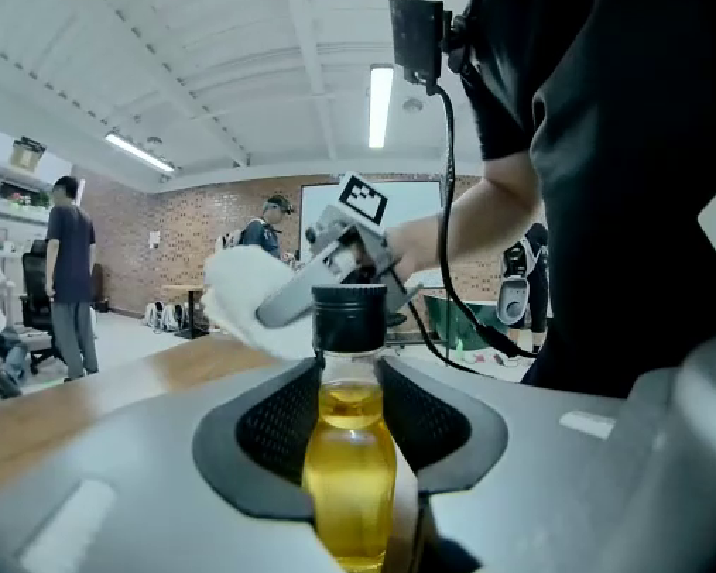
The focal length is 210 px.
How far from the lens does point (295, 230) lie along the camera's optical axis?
9.648 feet

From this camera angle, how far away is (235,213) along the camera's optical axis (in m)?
2.943

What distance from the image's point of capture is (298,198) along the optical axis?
2.956 meters

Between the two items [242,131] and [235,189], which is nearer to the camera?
[242,131]

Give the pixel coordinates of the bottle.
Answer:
(352, 494)

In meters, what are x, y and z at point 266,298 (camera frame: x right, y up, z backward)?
(-0.082, -0.012, -0.182)

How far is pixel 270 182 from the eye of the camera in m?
2.960

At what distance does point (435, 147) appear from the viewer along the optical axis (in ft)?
9.482

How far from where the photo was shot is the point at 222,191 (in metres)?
2.943

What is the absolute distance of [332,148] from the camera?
267.5cm

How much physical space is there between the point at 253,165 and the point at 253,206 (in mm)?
757

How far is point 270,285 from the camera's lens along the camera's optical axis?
0.625 feet

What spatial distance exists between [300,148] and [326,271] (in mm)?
3579

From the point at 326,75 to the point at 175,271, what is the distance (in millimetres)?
3682

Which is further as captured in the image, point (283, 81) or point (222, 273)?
point (283, 81)

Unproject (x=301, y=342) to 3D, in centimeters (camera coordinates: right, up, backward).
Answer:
(-4.8, -4.9, -17.9)

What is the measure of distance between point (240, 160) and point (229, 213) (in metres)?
0.900
